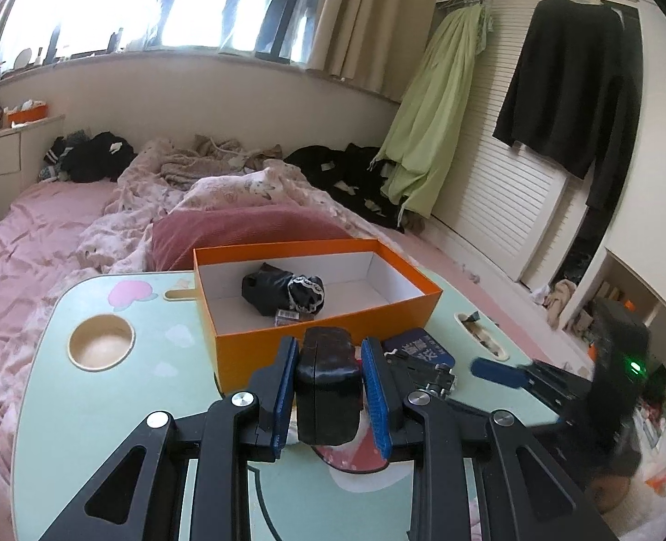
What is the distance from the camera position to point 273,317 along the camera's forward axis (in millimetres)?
296

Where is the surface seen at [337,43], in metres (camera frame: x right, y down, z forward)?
(0.029, -1.067, 1.022)

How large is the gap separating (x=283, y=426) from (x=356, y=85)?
1.517 m

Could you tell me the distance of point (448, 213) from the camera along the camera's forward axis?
1.176 meters

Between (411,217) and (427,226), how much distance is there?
0.356 ft

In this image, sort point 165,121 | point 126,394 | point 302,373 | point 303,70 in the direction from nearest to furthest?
point 302,373, point 126,394, point 165,121, point 303,70

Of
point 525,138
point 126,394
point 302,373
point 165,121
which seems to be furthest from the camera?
point 165,121

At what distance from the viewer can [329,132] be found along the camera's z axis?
1399mm

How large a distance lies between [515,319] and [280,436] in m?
1.043

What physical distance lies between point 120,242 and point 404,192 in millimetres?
1078

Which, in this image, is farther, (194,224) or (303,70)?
(303,70)

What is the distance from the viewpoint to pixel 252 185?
2.042 feet

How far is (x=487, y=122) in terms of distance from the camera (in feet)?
3.085

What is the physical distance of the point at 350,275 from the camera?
391mm

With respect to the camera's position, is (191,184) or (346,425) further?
(191,184)

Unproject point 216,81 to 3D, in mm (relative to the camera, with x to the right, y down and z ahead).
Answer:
(-549, -901, 1046)

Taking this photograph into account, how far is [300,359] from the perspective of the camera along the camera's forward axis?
0.351ft

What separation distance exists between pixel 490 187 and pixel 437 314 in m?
0.851

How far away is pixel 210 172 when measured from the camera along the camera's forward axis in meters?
0.998

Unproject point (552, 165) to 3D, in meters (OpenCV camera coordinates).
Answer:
(0.762, -0.365, 0.717)

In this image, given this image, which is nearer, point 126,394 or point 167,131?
point 126,394

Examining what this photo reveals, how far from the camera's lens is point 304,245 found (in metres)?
0.330

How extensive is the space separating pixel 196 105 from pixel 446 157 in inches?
45.99
